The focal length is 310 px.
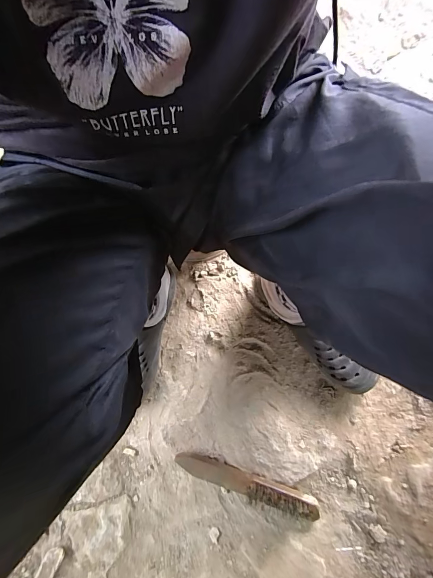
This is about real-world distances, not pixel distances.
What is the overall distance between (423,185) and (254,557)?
1.785 ft

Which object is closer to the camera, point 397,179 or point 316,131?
point 397,179

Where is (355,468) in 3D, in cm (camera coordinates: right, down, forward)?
(21.9, 28.2, 49.4)

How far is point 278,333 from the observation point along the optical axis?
56.2 centimetres

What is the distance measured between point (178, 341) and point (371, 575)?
17.73 inches

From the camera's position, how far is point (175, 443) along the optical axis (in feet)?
1.708

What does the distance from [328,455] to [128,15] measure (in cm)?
57.7

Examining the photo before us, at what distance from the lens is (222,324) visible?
58.1 centimetres

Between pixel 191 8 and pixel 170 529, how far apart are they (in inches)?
24.16

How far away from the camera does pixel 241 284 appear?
23.43 inches

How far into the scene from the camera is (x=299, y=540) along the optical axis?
18.48 inches

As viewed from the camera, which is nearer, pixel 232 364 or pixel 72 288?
pixel 72 288

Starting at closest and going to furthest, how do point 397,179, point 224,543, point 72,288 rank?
point 397,179 < point 72,288 < point 224,543

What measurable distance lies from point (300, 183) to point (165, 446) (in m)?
0.465

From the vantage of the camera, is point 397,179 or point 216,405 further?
point 216,405

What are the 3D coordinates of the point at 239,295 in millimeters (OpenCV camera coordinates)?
(43, 12, 592)

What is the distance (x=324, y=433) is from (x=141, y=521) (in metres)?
0.318

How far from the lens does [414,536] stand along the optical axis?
455 millimetres

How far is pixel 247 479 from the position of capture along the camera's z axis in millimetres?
485

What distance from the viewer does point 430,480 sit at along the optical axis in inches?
18.52

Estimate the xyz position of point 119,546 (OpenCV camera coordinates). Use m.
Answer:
(-0.147, 0.390, 0.475)

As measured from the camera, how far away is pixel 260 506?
1.530 feet

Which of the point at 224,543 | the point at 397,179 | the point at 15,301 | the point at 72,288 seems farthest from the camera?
the point at 224,543
